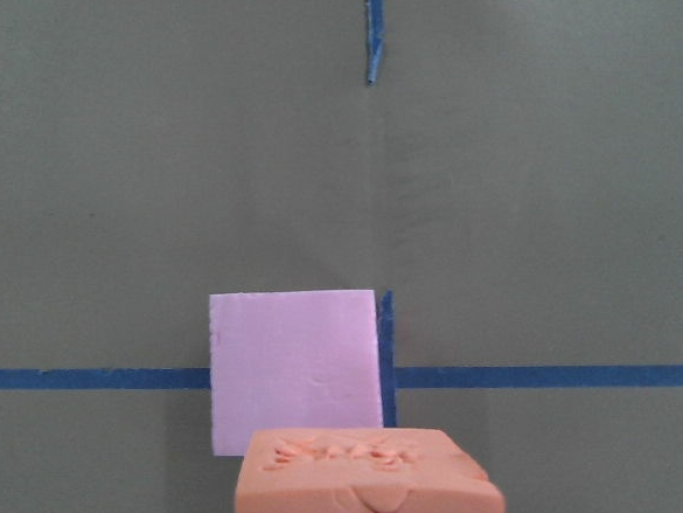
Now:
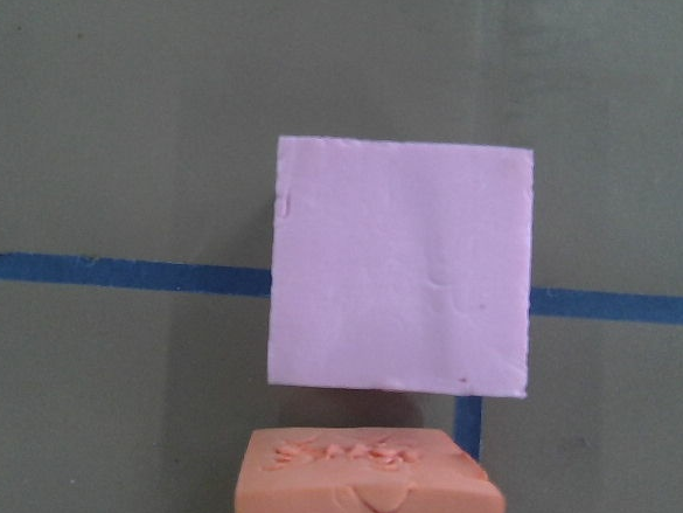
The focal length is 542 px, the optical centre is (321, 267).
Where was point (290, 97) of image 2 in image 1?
[240, 244]
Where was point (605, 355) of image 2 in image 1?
[487, 415]
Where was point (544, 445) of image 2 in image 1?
hidden
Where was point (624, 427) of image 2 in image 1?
[508, 469]
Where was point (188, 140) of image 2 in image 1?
[171, 281]
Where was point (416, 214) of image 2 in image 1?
[300, 338]
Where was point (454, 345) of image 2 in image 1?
[331, 422]
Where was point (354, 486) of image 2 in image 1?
moved
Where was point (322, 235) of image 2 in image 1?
[242, 356]
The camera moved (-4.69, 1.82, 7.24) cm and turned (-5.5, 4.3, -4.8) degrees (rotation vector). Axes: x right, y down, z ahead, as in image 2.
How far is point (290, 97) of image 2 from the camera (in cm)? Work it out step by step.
Match in image 1: (240, 244)
Lens distortion: small
Corrected for the turn = (240, 244) rotated by (5.5, -4.3, 4.8) degrees = (201, 182)
Shift in x = 201 - 290 = -89 px
Pixels from centre = 201 - 321 = -120 px
Depth = (focal length * move right - pixels from centre * move ahead) / shift = (542 * (-4.69) - (-120) * 7.24) / (-89) = (-2541.98 - (-868.8)) / (-89) = -1673.18 / (-89) = 18.8 cm
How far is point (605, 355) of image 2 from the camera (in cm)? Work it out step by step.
Match in image 1: (487, 415)
Lens distortion: small
Corrected for the turn = (487, 415) rotated by (5.5, -4.3, 4.8) degrees = (430, 369)
Shift in x = 430 - 605 = -175 px
Pixels from centre = 430 - 321 = 109 px
Depth = (focal length * move right - pixels from centre * move ahead) / shift = (542 * (-4.69) - 109 * 7.24) / (-175) = (-2541.98 - 789.16) / (-175) = -3331.14 / (-175) = 19.0 cm
